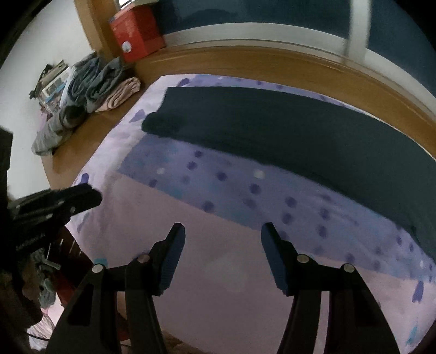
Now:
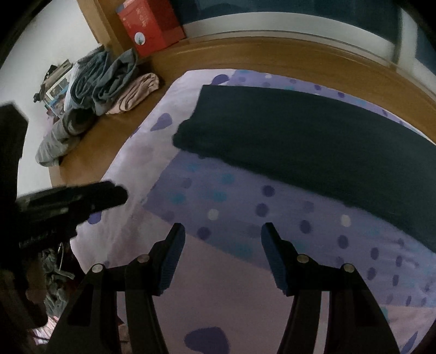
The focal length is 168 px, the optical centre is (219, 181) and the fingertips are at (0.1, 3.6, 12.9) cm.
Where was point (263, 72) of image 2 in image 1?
[217, 74]
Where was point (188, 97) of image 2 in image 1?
[158, 97]
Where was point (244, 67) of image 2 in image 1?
[204, 72]
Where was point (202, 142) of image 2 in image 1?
[164, 127]
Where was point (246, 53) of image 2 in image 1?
[210, 60]
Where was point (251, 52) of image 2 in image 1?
[214, 59]
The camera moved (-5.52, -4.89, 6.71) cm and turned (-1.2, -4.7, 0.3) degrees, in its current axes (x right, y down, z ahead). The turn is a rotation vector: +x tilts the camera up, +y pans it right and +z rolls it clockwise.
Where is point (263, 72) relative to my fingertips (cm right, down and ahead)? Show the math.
Match in image 1: (217, 74)
Lens distortion: too large to triangulate
Depth by eye ≈ 23.3 cm
Right of the camera ≈ 7.5 cm
Down from the camera ≈ -18.6 cm
From the fingertips = (right, down, depth) − fingertips = (7.5, -18.6, 23.3) − (0.1, 3.6, 12.9) = (7.4, -22.2, 10.4) cm
Would the fingertips close on that exact spot? no
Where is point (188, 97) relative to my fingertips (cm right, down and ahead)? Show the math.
Match in image 1: (158, 97)
Lens distortion: too large to triangulate
Depth by eye ≈ 26.4 cm
Right of the camera ≈ -5.4 cm
Down from the camera ≈ -14.8 cm
From the fingertips = (right, down, depth) − fingertips = (-5.4, -14.8, 26.4) − (0.1, 3.6, 12.9) = (-5.5, -18.4, 13.5) cm
Would the fingertips close on that exact spot? no
